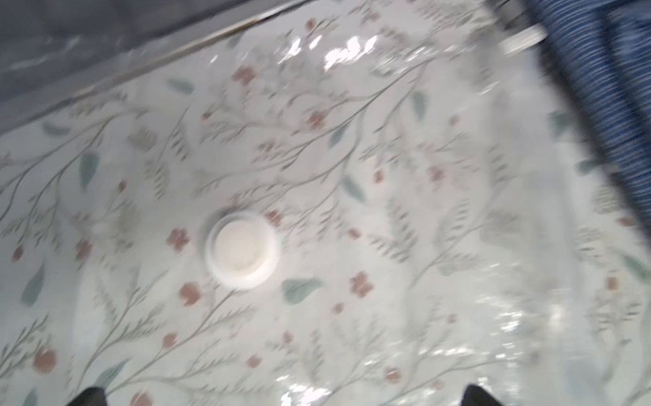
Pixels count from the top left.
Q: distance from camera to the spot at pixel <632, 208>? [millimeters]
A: Estimated at 322 mm.
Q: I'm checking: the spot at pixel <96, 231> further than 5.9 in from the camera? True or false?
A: True.
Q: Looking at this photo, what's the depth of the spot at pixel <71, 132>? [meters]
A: 0.28 m, roughly.
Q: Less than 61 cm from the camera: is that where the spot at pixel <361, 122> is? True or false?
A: True.
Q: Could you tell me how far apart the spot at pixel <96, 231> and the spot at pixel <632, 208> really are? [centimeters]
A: About 42 cm apart.
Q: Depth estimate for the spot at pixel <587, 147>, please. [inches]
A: It's 13 in away.
